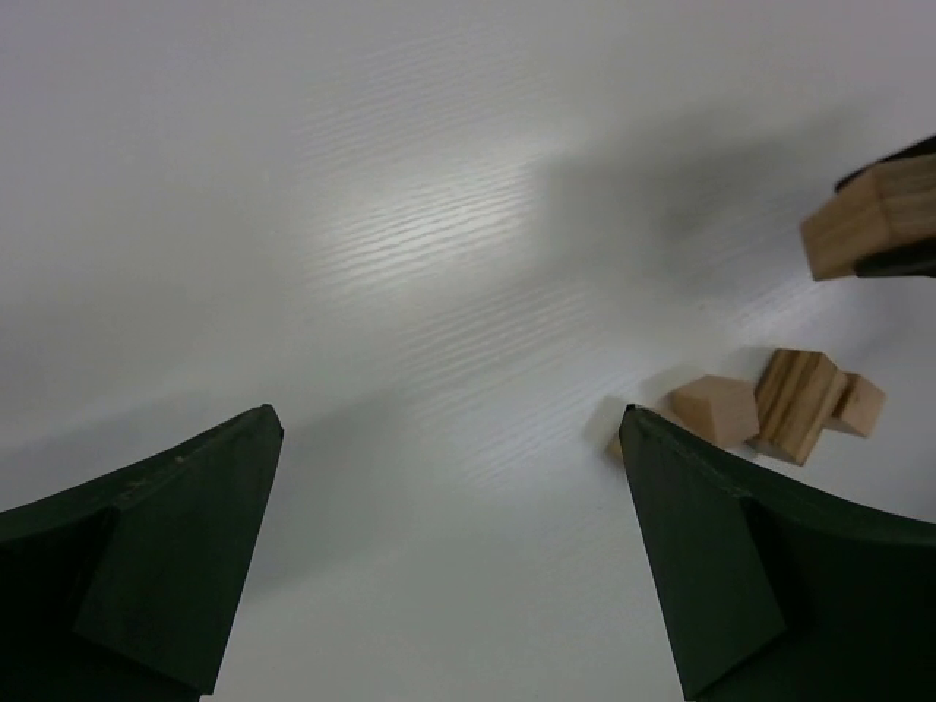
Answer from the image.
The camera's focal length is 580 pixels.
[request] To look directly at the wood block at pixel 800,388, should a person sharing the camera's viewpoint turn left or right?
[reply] right
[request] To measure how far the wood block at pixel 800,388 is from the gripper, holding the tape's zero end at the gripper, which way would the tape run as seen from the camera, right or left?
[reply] right
